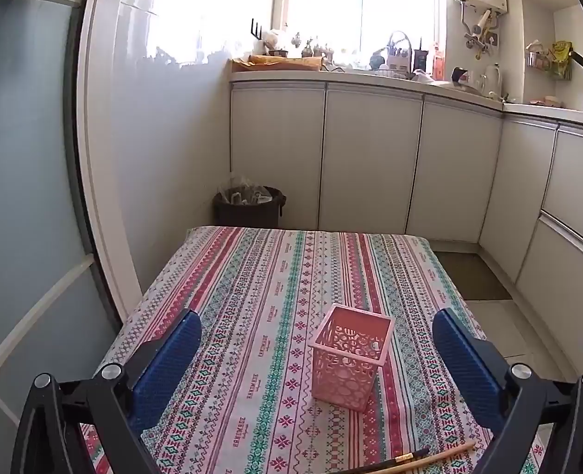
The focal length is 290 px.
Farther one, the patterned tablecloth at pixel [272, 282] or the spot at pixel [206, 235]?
The spot at pixel [206, 235] is more distant.

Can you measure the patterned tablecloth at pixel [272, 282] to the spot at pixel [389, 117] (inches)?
roughly 34.2in

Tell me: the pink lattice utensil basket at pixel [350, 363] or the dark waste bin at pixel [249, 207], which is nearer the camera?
the pink lattice utensil basket

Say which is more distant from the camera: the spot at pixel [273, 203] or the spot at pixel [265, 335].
That would be the spot at pixel [273, 203].

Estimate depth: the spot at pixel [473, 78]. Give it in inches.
48.6in, roughly.

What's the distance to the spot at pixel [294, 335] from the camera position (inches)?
Somewhere near 16.2in.

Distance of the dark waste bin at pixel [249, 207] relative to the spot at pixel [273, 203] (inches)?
The distance is about 3.5in.

